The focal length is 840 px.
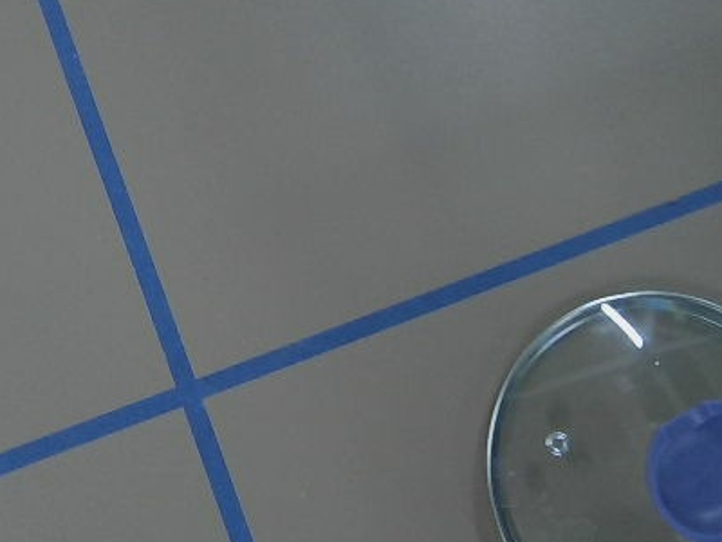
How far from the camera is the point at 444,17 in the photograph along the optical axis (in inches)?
17.98

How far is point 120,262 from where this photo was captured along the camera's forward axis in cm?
40.5

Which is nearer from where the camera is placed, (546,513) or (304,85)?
(546,513)

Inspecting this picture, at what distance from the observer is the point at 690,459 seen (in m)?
0.412

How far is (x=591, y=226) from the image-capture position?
444mm

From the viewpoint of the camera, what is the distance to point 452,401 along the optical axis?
0.415 m

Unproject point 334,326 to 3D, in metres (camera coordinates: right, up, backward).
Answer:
(-0.013, -0.027, -0.415)

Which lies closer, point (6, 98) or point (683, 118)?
point (6, 98)

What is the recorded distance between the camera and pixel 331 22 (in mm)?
447

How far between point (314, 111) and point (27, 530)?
0.248m

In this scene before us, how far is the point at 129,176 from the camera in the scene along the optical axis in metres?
0.415

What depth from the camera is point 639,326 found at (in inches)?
17.16

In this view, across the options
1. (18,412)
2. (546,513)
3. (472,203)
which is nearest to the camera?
(18,412)

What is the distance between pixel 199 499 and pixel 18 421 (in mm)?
93

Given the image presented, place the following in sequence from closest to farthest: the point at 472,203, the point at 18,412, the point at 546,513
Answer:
the point at 18,412 → the point at 546,513 → the point at 472,203

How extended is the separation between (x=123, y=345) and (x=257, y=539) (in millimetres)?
111

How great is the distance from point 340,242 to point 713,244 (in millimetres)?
194

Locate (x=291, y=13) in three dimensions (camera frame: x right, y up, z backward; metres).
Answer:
(-0.037, 0.137, -0.445)

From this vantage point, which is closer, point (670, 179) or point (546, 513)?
point (546, 513)

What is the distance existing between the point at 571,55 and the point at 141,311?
265 millimetres

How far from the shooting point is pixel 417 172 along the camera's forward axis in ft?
1.433

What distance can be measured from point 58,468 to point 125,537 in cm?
4.5

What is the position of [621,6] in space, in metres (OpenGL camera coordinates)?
(0.142, 0.145, -0.473)
